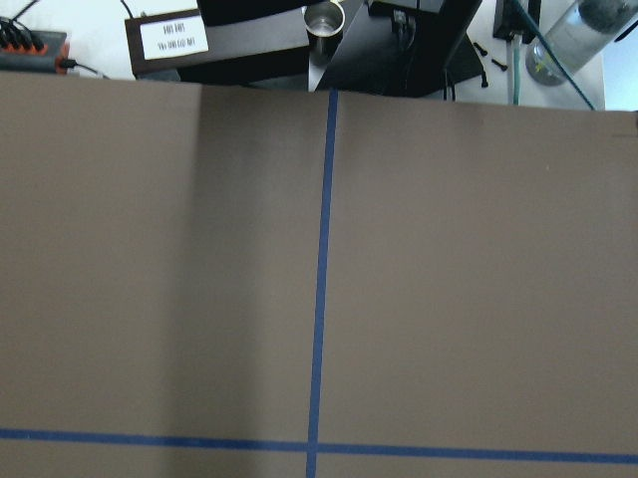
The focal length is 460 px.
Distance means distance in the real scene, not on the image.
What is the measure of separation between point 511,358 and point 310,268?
0.779 ft

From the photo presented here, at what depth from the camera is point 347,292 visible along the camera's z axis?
0.50 metres

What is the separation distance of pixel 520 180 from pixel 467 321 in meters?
0.17

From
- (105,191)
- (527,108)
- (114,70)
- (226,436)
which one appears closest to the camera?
(226,436)

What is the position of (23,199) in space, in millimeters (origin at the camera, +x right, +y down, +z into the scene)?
(-324, -41, 502)

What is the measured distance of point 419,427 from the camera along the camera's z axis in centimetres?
47.9

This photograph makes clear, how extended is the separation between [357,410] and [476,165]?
303 millimetres

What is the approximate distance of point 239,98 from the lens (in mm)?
532

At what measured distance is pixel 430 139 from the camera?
1.751 ft

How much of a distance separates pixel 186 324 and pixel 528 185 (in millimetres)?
412

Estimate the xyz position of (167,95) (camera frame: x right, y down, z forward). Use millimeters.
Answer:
(-175, -164, 529)

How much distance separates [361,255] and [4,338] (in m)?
0.38

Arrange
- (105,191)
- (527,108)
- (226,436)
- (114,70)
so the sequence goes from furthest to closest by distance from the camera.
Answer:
(114,70) → (527,108) → (105,191) → (226,436)

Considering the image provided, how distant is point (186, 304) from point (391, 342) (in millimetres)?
221

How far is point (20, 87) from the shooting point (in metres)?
0.52

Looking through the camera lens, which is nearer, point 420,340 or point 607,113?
point 420,340

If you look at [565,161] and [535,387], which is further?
[565,161]

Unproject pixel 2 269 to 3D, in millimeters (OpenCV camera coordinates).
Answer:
(-338, 34, 488)

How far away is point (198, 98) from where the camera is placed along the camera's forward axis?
20.86 inches

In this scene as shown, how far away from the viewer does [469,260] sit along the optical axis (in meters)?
0.51

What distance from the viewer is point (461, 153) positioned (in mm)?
533

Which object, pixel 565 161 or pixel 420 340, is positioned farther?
pixel 565 161

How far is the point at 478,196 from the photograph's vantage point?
1.721 ft
